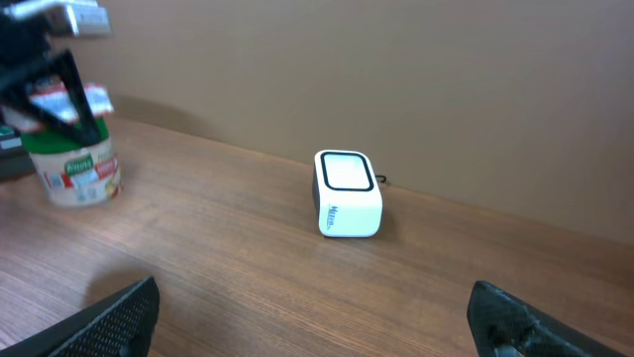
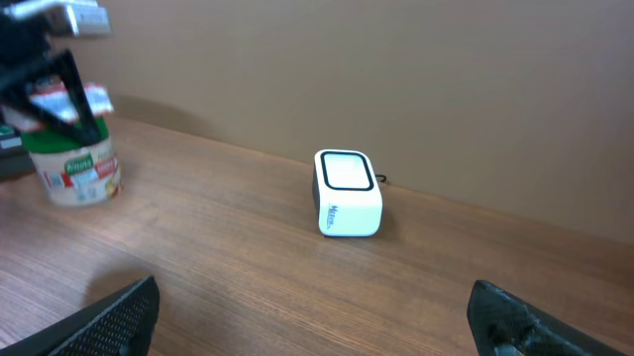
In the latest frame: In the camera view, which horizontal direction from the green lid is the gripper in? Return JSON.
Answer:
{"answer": "right"}
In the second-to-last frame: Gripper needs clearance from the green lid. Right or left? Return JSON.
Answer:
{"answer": "right"}
